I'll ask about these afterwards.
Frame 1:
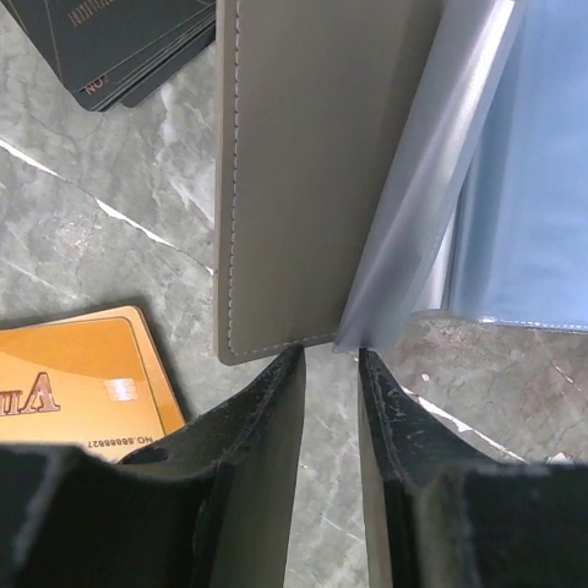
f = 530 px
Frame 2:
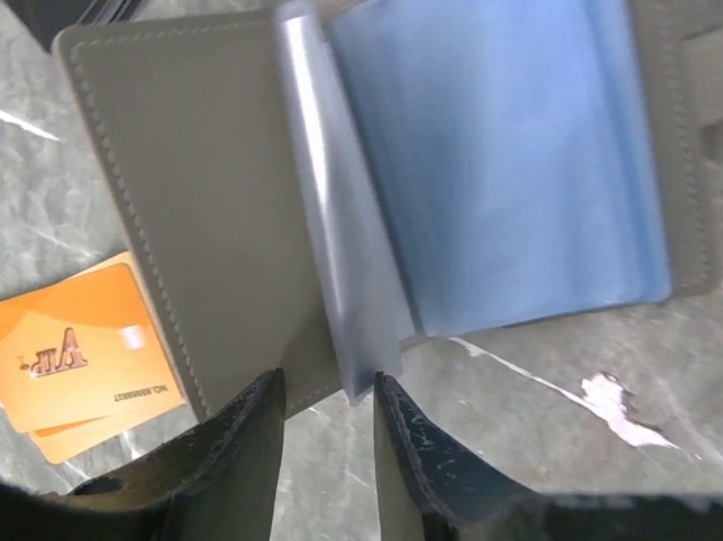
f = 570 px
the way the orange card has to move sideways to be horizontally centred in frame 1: right.
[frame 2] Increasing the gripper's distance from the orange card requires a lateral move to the right.
